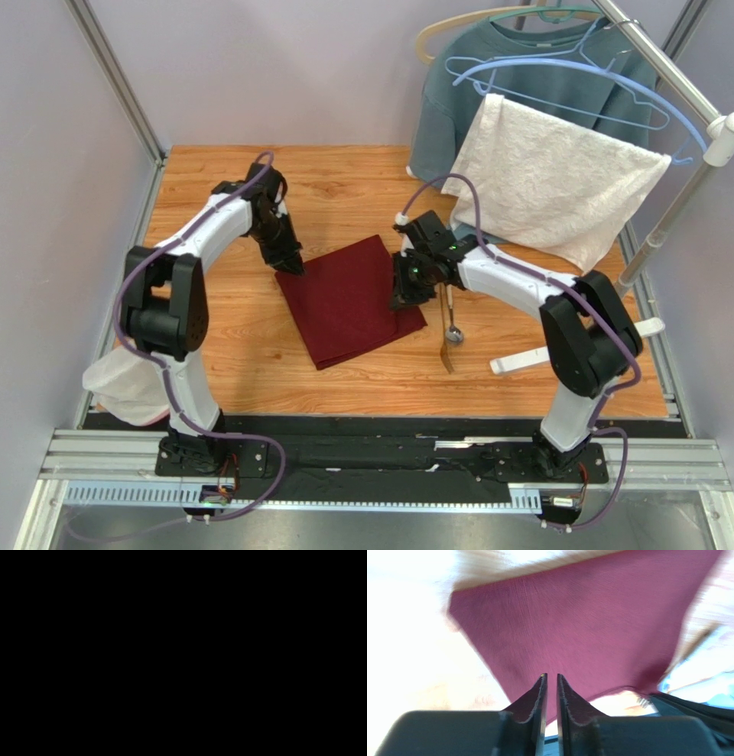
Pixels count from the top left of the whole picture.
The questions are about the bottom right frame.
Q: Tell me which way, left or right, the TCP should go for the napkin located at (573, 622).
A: right
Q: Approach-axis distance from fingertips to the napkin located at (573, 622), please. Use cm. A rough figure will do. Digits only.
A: 8
